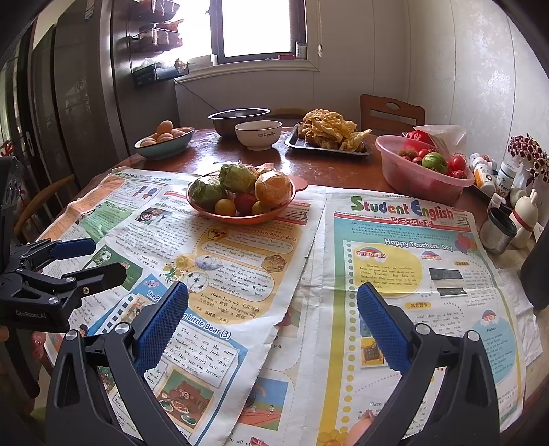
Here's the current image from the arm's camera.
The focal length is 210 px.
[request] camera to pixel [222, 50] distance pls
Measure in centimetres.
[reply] Its depth is about 98 centimetres.
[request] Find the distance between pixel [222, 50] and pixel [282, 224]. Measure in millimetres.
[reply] Estimated: 1389 millimetres.
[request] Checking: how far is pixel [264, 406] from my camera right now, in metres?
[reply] Estimated at 0.11 metres.
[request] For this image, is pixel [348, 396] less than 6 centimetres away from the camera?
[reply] no
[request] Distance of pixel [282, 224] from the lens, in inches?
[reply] Estimated at 10 inches.
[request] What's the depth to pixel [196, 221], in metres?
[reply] 0.27 metres or so.
